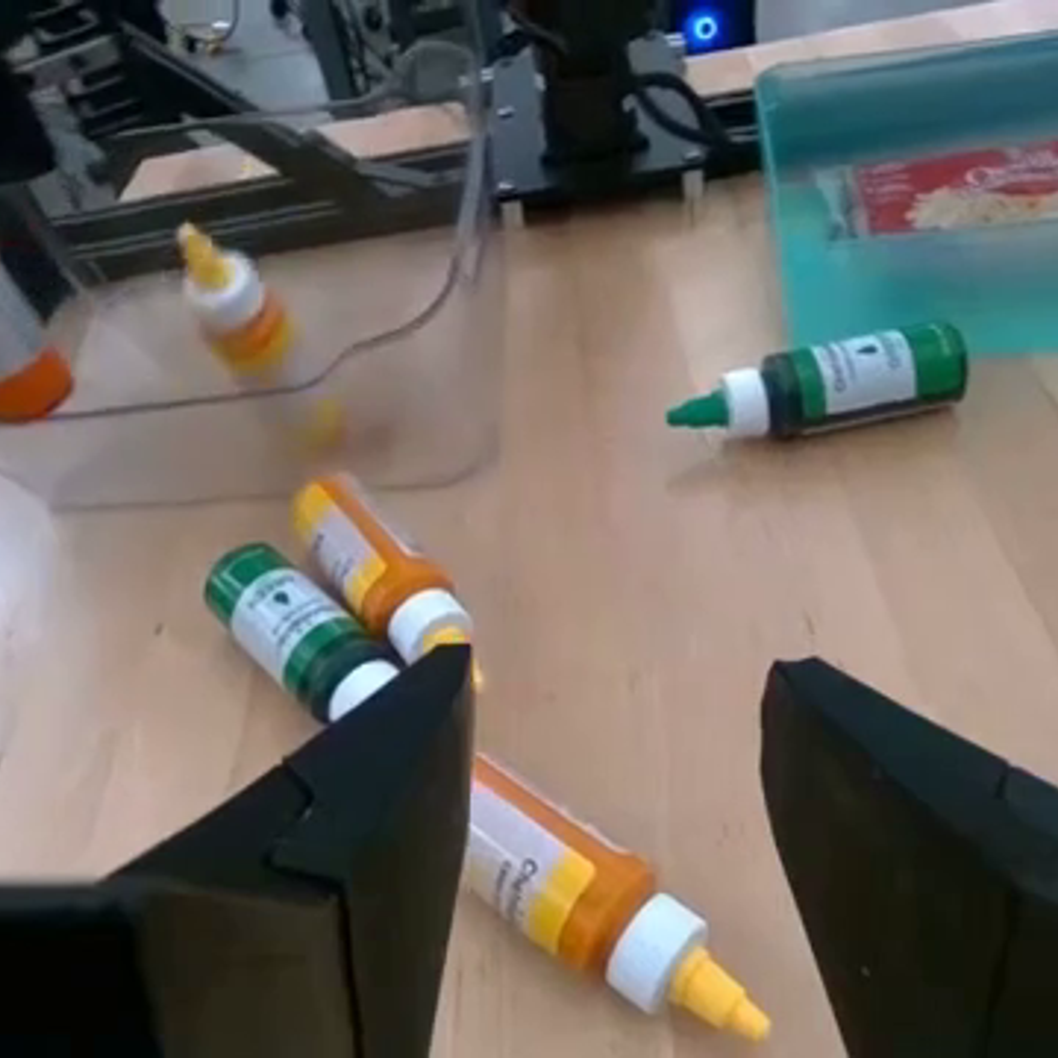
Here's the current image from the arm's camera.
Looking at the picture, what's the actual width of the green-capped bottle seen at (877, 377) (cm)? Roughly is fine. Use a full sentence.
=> The green-capped bottle seen at (877, 377) is roughly 3 cm across.
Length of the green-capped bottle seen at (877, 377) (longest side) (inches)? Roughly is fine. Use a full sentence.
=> Measured end to end, the green-capped bottle seen at (877, 377) is approximately 5 in.
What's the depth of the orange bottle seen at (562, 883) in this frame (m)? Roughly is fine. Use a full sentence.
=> The depth of the orange bottle seen at (562, 883) is 0.25 m.
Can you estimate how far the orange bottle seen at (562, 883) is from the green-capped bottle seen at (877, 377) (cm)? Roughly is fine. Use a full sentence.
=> The green-capped bottle seen at (877, 377) and the orange bottle seen at (562, 883) are 24 cm apart.
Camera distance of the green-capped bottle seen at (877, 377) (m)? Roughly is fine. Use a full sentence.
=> In this image, the depth of the green-capped bottle seen at (877, 377) is roughly 0.38 m.
